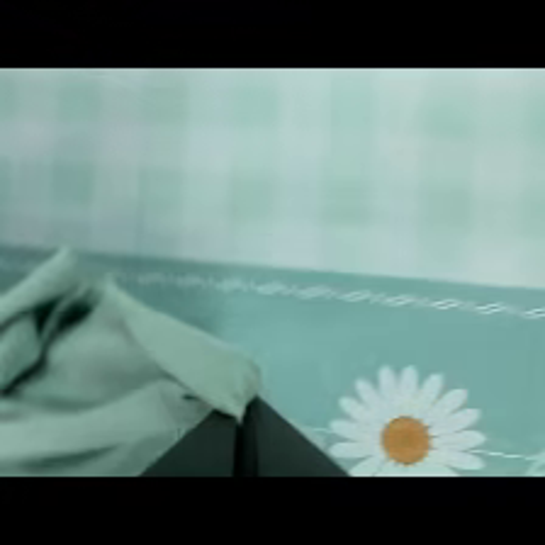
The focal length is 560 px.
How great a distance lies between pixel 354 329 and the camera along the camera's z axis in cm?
47.2

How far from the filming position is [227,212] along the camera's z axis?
489 mm

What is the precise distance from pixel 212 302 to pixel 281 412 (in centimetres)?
11.0

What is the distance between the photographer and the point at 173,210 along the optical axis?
19.45 inches

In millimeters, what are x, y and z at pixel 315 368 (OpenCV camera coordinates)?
(67, 56, 473)

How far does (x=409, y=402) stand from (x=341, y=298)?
104 mm

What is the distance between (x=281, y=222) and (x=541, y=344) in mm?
236

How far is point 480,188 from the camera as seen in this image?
1.533ft

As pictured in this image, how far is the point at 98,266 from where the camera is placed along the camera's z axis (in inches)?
19.71

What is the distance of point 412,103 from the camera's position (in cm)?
47.8

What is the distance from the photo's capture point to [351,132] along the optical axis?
48.2cm

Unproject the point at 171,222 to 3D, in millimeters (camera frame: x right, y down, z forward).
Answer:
(-58, -71, 494)

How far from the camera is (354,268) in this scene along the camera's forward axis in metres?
0.475

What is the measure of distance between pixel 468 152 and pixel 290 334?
0.214 metres

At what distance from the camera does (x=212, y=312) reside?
483mm

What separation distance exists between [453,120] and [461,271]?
12.8 cm

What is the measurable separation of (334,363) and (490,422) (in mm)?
134

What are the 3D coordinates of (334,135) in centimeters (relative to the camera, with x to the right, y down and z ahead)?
(8.5, -14.6, 48.4)
